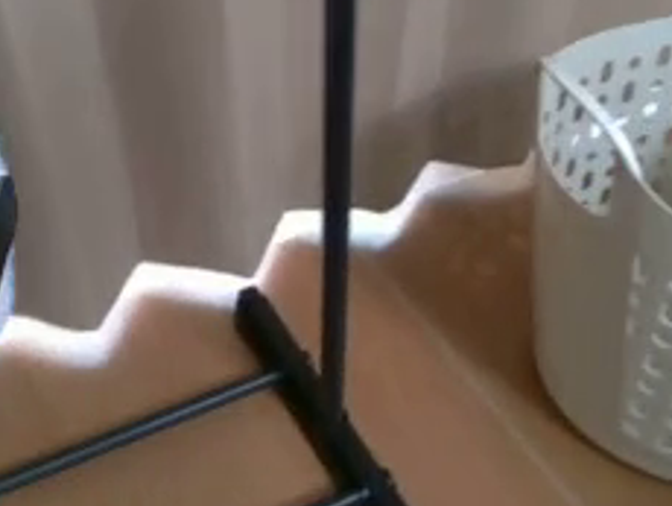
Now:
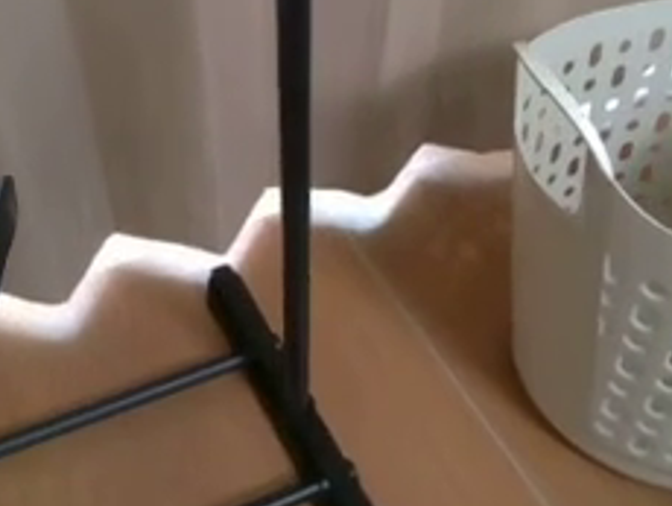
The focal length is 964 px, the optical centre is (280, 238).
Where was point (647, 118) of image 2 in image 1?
[656, 132]
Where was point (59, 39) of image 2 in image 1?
[96, 68]
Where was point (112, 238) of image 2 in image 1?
[141, 266]
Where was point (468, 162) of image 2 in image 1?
[477, 178]
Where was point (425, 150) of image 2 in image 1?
[432, 168]
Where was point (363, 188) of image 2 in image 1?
[377, 206]
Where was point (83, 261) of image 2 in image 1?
[113, 288]
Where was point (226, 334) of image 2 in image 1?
[256, 354]
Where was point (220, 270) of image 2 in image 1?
[248, 292]
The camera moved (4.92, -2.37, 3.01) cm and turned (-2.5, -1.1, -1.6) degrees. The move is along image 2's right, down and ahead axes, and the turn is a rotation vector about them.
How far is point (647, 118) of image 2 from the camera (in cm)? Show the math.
Match in image 1: (656, 132)
Lens distortion: small
Corrected for the turn = (656, 132) rotated by (2.5, 1.1, 1.6) degrees = (683, 99)
Disparity in x = 683 − 647 = 36 px
Pixels from centre = 683 − 280 = 403 px
Depth = (focal length × move right − pixels from centre × move ahead) / disparity = (964 × 4.92 − 403 × 3.01) / 36 = (4742.88 − 1213.03) / 36 = 3529.85 / 36 = 98.1 cm
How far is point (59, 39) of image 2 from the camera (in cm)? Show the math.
Match in image 1: (96, 68)
Lens distortion: small
Corrected for the turn = (96, 68) rotated by (2.5, 1.1, 1.6) degrees = (119, 20)
Disparity in x = 119 − 59 = 60 px
Pixels from centre = 119 − 280 = -161 px
Depth = (focal length × move right − pixels from centre × move ahead) / disparity = (964 × 4.92 − (-161) × 3.01) / 60 = (4742.88 − (-484.61)) / 60 = 5227.49 / 60 = 87.1 cm
